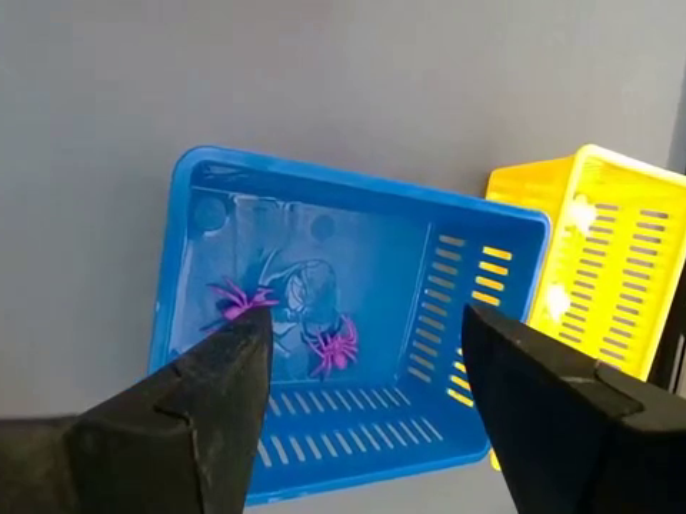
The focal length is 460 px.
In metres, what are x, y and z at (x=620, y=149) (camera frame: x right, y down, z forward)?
(0.178, -0.069, 0.304)

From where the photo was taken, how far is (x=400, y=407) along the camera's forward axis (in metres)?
0.226

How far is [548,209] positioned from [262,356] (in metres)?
0.163

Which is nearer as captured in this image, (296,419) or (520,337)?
(520,337)

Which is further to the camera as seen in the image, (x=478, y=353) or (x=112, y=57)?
(x=112, y=57)

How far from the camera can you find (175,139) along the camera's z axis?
16.9 centimetres

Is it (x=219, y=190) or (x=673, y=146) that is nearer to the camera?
(x=219, y=190)

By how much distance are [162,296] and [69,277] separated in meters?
0.060

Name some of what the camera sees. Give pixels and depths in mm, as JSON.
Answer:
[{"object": "blue basket", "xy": [339, 329], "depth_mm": 221}]

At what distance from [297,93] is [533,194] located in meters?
0.117

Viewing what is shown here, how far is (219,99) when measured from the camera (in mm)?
173

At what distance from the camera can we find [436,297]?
0.235m

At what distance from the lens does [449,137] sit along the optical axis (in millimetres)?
232

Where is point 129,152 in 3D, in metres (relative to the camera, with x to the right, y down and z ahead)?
(-0.076, -0.037, 0.162)

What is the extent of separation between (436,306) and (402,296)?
0.018 meters

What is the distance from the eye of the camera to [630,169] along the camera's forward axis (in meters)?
0.217

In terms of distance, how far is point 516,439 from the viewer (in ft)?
0.274

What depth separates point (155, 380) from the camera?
6.8cm
